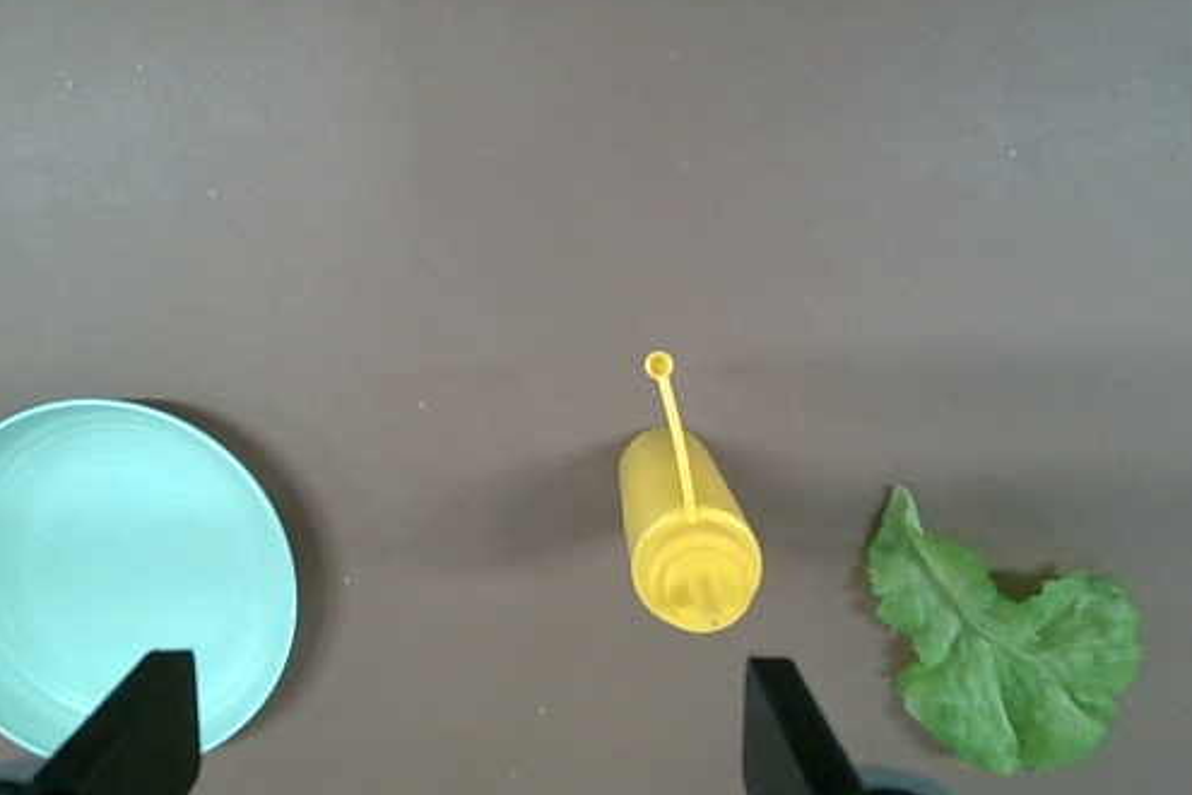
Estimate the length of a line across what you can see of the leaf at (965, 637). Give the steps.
True size: about 12.9 cm
Endpoints: (879, 600), (1115, 704)
Size in the image = sqrt((1115 - 879)^2 + (704 - 600)^2) = 258 px
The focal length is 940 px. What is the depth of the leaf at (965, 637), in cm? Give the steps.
Distance = focal length * true size / size in the image = 940 * 12.9 / 258 = 47.0 cm
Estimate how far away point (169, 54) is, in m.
0.463
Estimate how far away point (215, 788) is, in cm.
51.0
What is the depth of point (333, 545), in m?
0.489
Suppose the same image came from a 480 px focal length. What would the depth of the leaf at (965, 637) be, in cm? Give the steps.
Distance = focal length * true size / size in the image = 480 * 12.9 / 258 = 24.0 cm
